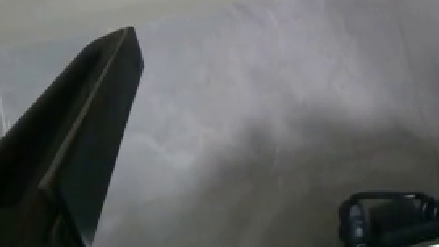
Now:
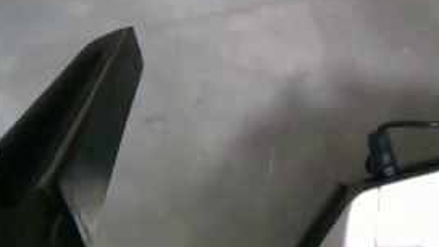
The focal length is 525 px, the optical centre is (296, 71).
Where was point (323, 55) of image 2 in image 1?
out of view
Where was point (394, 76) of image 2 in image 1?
out of view
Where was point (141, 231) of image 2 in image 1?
out of view
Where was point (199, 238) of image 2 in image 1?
out of view
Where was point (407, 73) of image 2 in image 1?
out of view
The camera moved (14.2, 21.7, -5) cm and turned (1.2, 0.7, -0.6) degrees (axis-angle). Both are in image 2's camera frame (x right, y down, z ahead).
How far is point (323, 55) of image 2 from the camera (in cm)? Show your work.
Same point in image 1: out of view, so can't triangulate
Depth ≈ 75.1 cm
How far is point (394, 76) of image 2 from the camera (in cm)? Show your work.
Same point in image 1: out of view, so can't triangulate
Depth ≈ 75.7 cm
